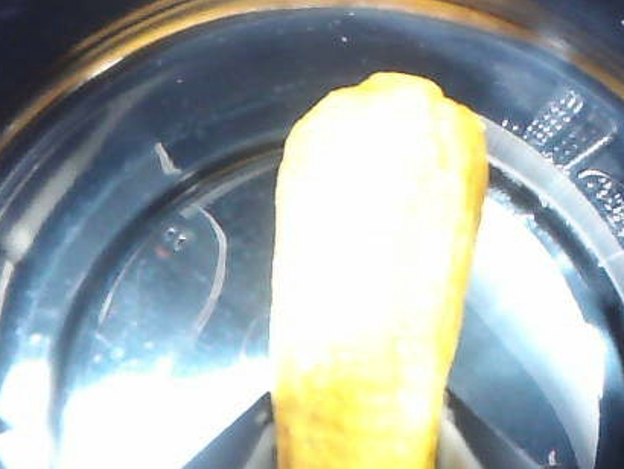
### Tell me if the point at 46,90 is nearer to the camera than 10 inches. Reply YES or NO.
YES

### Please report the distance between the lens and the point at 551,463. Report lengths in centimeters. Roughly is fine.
Depth: 18 centimeters.

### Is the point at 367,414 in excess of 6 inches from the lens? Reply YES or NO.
NO

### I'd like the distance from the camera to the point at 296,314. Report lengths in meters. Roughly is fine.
I'd say 0.11 meters.

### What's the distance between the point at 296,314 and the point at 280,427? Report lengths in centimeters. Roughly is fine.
I get 2 centimeters.

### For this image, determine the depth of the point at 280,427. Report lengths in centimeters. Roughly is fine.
The point at 280,427 sits about 11 centimeters away.

